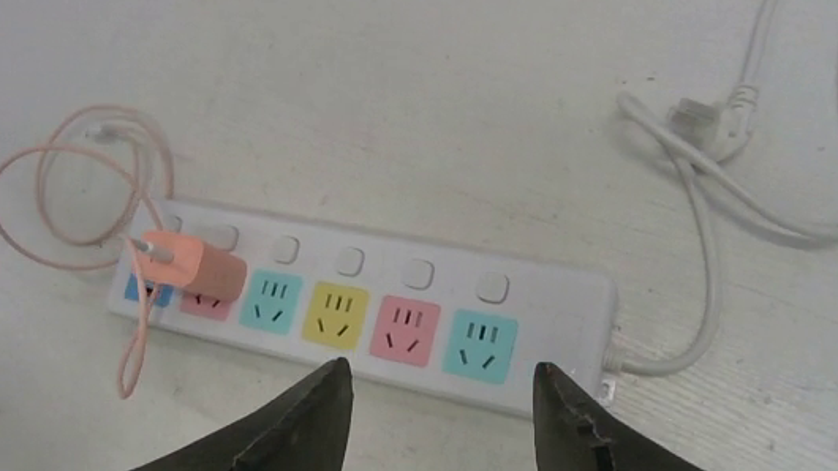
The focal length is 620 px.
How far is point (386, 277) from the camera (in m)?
0.34
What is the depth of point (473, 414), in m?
0.34
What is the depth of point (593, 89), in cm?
36.4
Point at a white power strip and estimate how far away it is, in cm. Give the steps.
Location: (432, 318)
Edge pixels: (365, 377), (390, 235)
Apparent span = sqrt((390 - 365)^2 + (377 - 235)^2) = 144 px
Physical span ≈ 7.9 cm
Distance = focal length * physical span / apparent span = 620 * 7.9 / 144 = 34.0 cm
